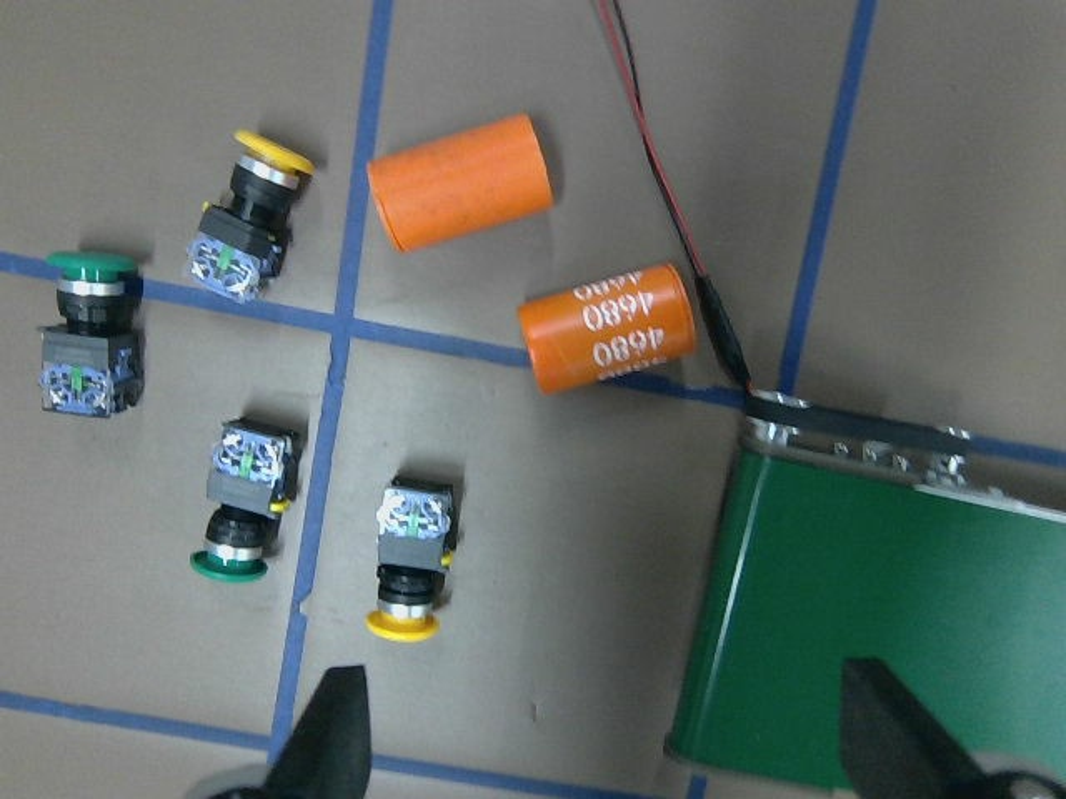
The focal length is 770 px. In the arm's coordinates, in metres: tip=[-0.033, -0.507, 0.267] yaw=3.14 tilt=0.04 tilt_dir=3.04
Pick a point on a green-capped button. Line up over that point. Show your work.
Green-capped button: at (97, 267)
Spot straight below the gripper: (543, 451)
Offset right in the picture ~ -0.212 m
Offset up in the picture ~ 0.102 m
Picture right, in the arm's axes = (cos(yaw), sin(yaw)) = (cos(3.14), sin(3.14)) = (-1.000, 0.002)
Picture up, in the arm's axes = (-sin(yaw), cos(yaw)) = (-0.002, -1.000)
Move = offset right * picture right + offset up * picture up = -0.212 * (-1.000, 0.002) + 0.102 * (-0.002, -1.000) = (0.212, -0.102) m
Goal = tip + move = (-0.033, -0.507) + (0.212, -0.102) = (0.179, -0.609) m
Length of the move = sqrt(0.212**2 + (-0.102)**2) = 0.235 m
Lined up before the move (within 0.02 m)? 0.235 >= 0.02, so no
